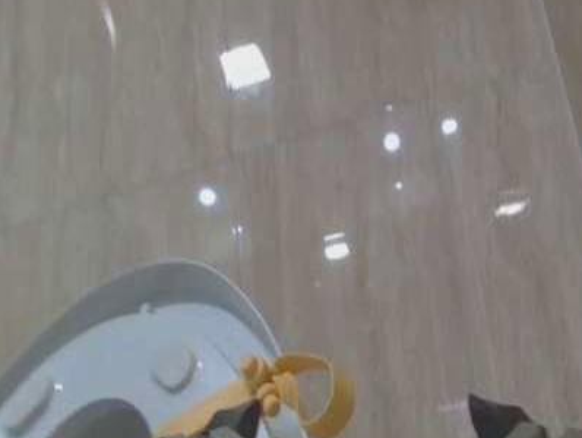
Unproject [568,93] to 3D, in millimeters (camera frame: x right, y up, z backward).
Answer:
(370, 127, -600)

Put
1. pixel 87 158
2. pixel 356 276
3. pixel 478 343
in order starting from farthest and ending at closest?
pixel 87 158
pixel 356 276
pixel 478 343

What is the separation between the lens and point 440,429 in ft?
1.796

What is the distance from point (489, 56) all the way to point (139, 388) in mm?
566

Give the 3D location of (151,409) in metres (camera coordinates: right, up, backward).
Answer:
(-0.103, -0.107, -0.359)

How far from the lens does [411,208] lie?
2.103 ft

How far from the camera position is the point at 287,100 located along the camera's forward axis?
763 millimetres

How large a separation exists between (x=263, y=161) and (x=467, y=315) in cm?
35.0

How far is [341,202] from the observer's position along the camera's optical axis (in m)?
0.679

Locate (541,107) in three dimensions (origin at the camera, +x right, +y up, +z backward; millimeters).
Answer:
(340, 114, -613)

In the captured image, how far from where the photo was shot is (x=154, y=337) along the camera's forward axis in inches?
15.70

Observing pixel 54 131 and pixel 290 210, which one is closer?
pixel 290 210

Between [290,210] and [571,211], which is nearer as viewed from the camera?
[571,211]

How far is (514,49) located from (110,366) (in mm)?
595

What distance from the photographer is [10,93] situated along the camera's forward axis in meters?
0.975

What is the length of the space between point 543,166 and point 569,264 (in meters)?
0.105

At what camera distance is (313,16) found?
79.5cm

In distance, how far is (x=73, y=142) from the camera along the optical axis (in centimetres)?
88.3

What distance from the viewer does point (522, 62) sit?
0.642 meters

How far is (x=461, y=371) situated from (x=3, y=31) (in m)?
1.003

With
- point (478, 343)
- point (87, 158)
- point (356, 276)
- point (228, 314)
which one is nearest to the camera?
point (228, 314)

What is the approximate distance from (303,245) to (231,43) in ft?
1.038

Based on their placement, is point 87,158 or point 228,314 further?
point 87,158
